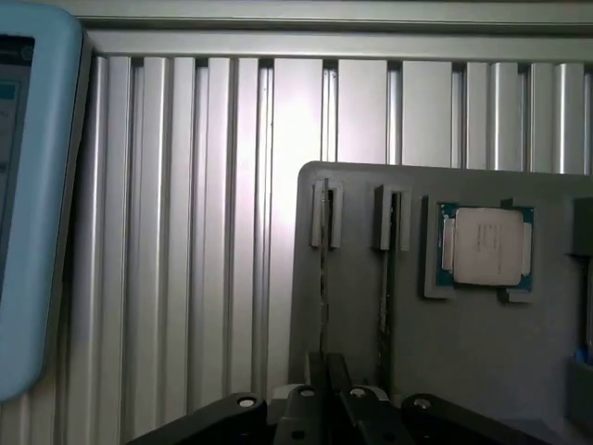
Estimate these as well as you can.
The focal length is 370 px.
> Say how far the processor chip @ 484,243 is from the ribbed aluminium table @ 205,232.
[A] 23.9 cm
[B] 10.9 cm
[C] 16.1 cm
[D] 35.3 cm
[C]
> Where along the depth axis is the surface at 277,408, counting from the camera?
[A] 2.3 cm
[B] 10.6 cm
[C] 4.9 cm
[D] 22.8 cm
[B]
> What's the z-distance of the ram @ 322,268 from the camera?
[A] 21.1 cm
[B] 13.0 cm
[A]
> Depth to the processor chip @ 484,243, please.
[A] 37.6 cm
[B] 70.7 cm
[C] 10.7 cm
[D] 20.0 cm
[D]
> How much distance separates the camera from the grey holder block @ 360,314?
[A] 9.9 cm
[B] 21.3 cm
[B]
